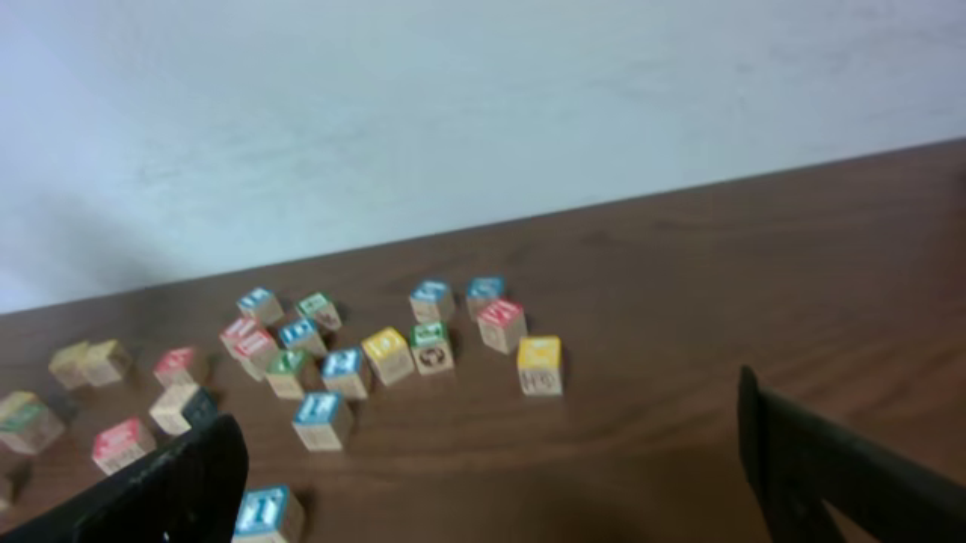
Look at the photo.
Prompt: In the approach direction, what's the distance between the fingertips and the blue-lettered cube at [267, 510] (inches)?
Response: 5.4

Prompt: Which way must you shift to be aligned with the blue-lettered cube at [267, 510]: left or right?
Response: left

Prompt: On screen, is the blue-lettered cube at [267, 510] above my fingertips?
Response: no

